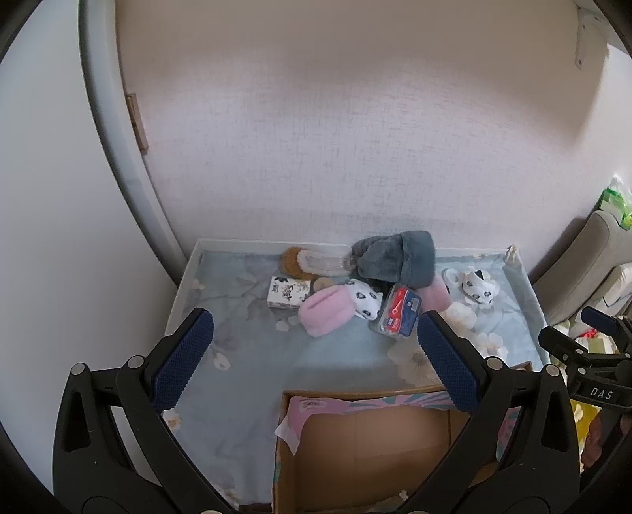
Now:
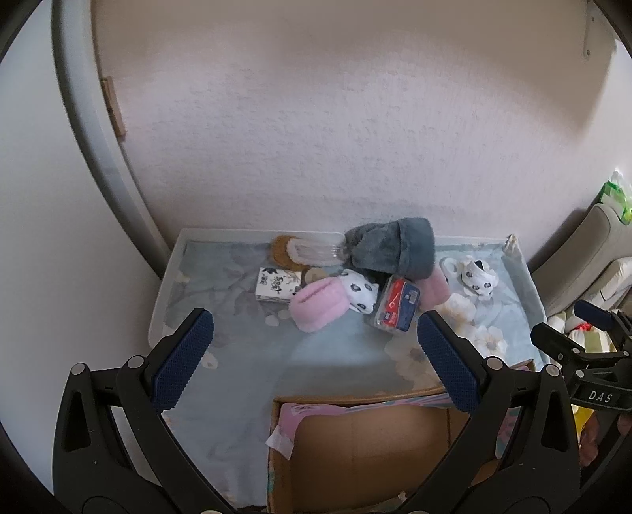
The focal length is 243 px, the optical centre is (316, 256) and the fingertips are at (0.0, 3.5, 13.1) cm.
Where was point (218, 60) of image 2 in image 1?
[235, 84]
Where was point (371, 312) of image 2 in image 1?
[375, 318]
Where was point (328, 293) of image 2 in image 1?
[334, 299]
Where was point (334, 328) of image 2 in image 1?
[340, 333]
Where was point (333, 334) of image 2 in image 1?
[339, 339]
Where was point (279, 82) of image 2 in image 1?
[291, 106]
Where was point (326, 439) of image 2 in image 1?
[330, 438]
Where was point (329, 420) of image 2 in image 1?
[333, 420]
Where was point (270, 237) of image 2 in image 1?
[282, 248]
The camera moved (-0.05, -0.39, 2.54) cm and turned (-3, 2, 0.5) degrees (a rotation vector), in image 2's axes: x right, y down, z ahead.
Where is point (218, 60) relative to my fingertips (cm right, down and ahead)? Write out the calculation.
Same point in image 1: (235, 84)
Lens distortion: too large to triangulate
Depth ≈ 16.4 cm
Right of the camera ≈ -9.5 cm
Down from the camera ≈ -19.2 cm
Offset = (right, down, depth) − fingertips = (-9.5, -19.2, 16.4) − (0.0, 3.5, 13.1) = (-9.5, -22.7, 3.3) cm
Between the fingers? no
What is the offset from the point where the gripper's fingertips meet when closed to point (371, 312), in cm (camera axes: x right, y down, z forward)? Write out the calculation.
Same point in image 1: (375, 318)
Lens distortion: small
Without the rotation = (375, 318) rotated by (3, -2, -0.5) degrees = (366, 304)
Parallax in y = 304 − 312 = -8 px, too small to triangulate
Depth ≈ 33.1 cm
Right of the camera ≈ 7.7 cm
Down from the camera ≈ 7.9 cm
Offset = (right, down, depth) − fingertips = (7.7, 7.9, 33.1) − (0.0, 3.5, 13.1) = (7.7, 4.4, 20.0) cm
Between the fingers? no
